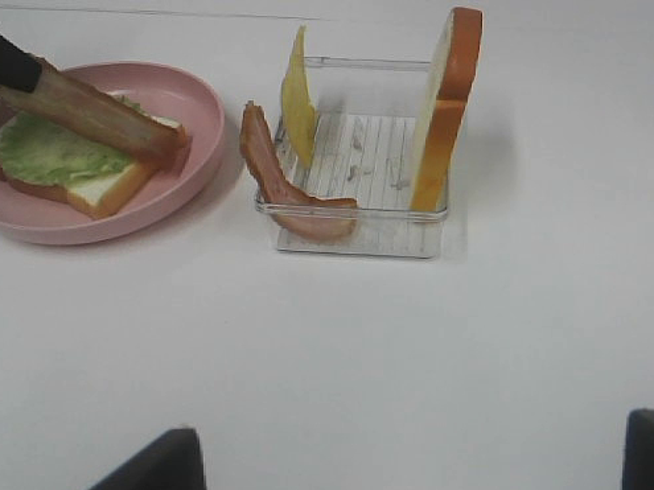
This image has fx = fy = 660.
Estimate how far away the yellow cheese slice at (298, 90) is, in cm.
51.9
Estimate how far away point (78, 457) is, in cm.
37.9
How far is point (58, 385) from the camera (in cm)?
41.0
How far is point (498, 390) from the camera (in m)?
0.41
